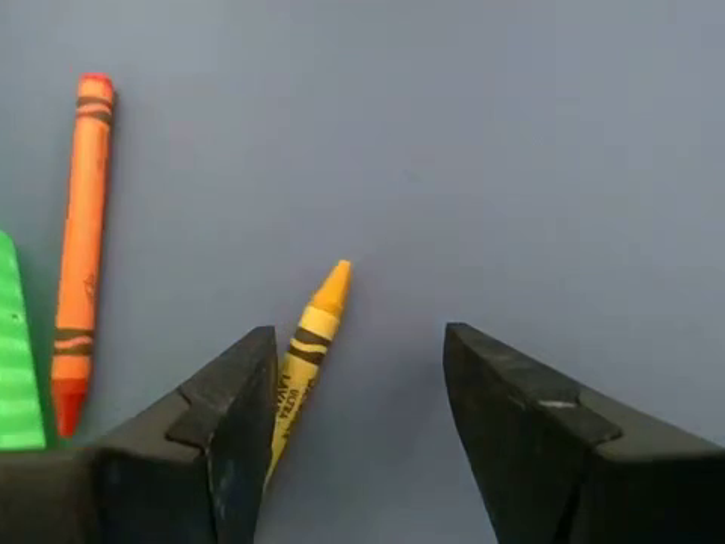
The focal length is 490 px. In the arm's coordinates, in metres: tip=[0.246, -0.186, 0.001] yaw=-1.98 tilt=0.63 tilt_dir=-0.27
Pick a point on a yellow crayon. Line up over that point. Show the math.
Yellow crayon: at (313, 340)
Where the gripper would land: (359, 357)
Offset right in the picture ≈ -0.011 m
Offset up in the picture ≈ 0.004 m
Picture right, in the arm's axes = (cos(yaw), sin(yaw)) = (cos(-1.98), sin(-1.98)) = (-0.398, -0.917)
Picture up, in the arm's axes = (-sin(yaw), cos(yaw)) = (0.917, -0.398)
Move = offset right × picture right + offset up × picture up = -0.011 × (-0.398, -0.917) + 0.004 × (0.917, -0.398) = (0.008, 0.008) m
Goal = tip + move = (0.246, -0.186) + (0.008, 0.008) = (0.254, -0.178) m
Distance to move = √(0.008² + 0.008²) = 0.011 m
Lined up before the move (within 0.02 m)? 0.011 < 0.02, so yes
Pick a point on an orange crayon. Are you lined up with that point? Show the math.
Orange crayon: at (79, 241)
Where the gripper would land: (359, 357)
Offset right in the picture ≈ -0.071 m
Offset up in the picture ≈ 0.029 m
Picture right, in the arm's axes = (cos(yaw), sin(yaw)) = (cos(-1.98), sin(-1.98)) = (-0.398, -0.917)
Picture up, in the arm's axes = (-sin(yaw), cos(yaw)) = (0.917, -0.398)
Move = offset right × picture right + offset up × picture up = -0.071 × (-0.398, -0.917) + 0.029 × (0.917, -0.398) = (0.055, 0.054) m
Goal = tip + move = (0.246, -0.186) + (0.055, 0.054) = (0.301, -0.132) m
Distance to move = √(0.055² + 0.054²) = 0.077 m
Lined up (within 0.02 m)? 0.077 ≥ 0.02, so no
